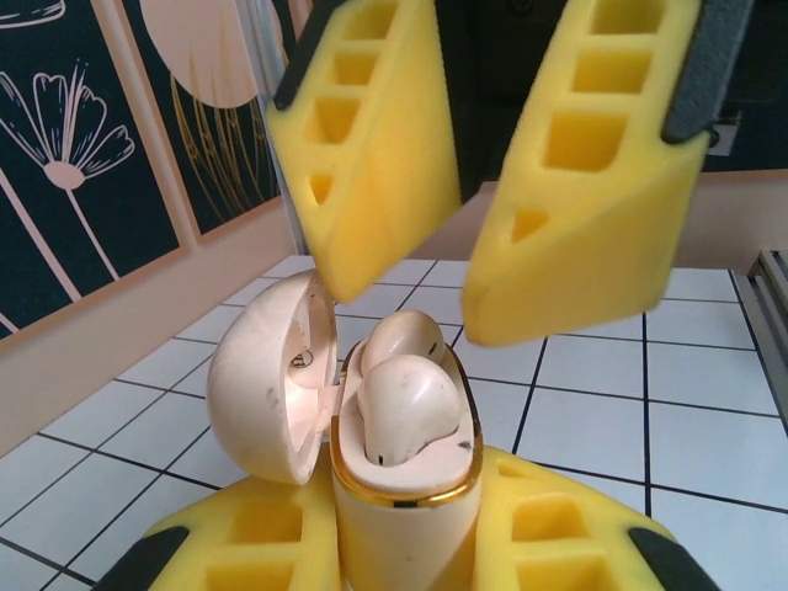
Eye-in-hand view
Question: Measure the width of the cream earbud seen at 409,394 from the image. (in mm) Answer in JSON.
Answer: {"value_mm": 14}

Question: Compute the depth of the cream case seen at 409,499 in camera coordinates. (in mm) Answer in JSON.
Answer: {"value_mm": 61}

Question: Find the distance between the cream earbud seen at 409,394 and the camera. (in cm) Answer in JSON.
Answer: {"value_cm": 7}

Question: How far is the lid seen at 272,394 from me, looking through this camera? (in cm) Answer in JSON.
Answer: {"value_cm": 6}

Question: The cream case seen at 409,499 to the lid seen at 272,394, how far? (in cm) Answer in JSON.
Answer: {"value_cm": 2}

